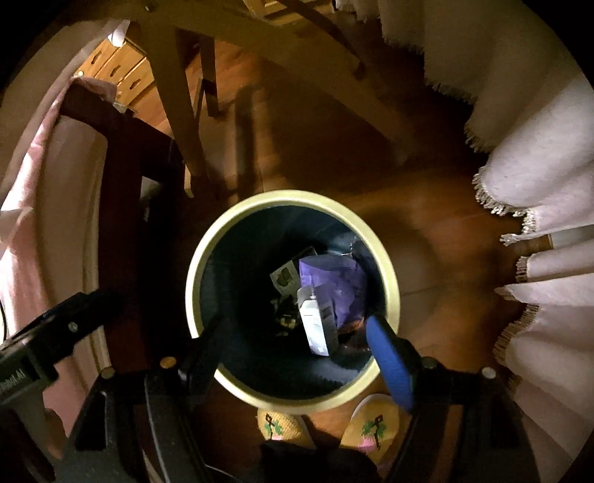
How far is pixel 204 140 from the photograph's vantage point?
0.607m

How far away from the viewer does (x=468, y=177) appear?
1.183 feet

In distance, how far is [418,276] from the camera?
390mm

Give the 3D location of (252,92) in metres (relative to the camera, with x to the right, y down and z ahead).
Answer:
(-0.145, -0.511, 0.571)

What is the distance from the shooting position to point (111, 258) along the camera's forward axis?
0.373m

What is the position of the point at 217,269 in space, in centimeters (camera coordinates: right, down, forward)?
(-10.6, 1.8, 28.3)

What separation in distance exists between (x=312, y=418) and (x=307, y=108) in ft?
2.498

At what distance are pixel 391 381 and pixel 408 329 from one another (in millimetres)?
361

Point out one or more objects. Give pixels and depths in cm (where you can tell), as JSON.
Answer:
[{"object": "trash bin", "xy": [208, 260], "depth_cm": 26.4}, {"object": "dark yellow-and-black wrapper", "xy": [285, 315], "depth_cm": 40.6}, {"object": "pink cloth", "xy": [22, 230]}, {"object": "white carton", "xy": [315, 327]}, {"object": "grey printed packet", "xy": [283, 276], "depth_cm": 40.4}, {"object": "crumpled purple bag", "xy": [333, 282]}]

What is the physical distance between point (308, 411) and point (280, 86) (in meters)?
0.753

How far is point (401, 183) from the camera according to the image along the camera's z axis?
1.360 feet

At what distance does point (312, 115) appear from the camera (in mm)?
496

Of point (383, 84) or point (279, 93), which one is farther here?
point (279, 93)

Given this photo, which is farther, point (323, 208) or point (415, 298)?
point (415, 298)

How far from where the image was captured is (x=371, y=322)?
11.0 cm

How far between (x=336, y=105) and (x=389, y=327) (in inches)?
22.07

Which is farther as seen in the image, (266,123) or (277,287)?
(266,123)

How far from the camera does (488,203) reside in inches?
11.36
